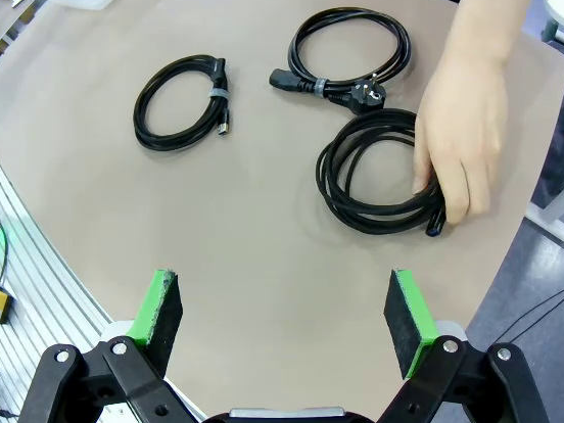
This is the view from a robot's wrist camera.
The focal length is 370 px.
The spot at (538,155) sits 33 cm from the camera.
The camera sees the spot at (85,55) at a depth of 60 cm.
The spot at (101,381) is at a depth of 9 cm.
From the camera, the spot at (530,175) is more distant than the spot at (484,44) by 6 cm.
The spot at (558,90) lies at roughly 35 cm from the camera.
The distance between the camera and the spot at (249,16) comes out to 50 cm.
The distance from the spot at (85,55) to the spot at (530,175) is 75 cm.
